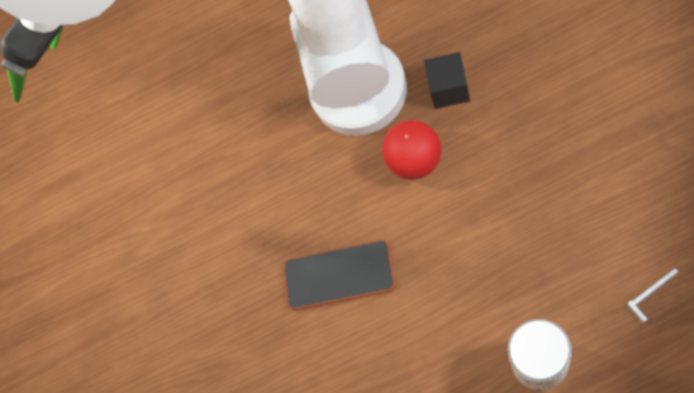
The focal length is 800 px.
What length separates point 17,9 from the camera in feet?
2.52

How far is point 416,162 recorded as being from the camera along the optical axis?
108.7 centimetres

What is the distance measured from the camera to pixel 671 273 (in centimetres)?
101.2

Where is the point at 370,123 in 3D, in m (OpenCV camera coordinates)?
(0.035, -0.105, 1.160)

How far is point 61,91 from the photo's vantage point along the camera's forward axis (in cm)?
134.4

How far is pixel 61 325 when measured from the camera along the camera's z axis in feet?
3.95

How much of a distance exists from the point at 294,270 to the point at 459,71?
1.200ft

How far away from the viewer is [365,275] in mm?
1110

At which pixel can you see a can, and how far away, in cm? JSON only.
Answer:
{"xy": [540, 354], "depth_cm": 91.9}

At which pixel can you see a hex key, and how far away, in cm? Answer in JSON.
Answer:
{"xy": [649, 293], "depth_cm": 101.0}

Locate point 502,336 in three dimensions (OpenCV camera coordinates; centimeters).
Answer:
(20.7, 18.7, 104.5)

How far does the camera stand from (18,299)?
123.5 cm

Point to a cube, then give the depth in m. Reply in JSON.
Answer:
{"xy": [447, 80], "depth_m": 1.129}

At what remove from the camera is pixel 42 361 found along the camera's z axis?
1191mm

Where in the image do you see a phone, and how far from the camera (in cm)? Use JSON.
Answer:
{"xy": [338, 275], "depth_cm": 111.9}
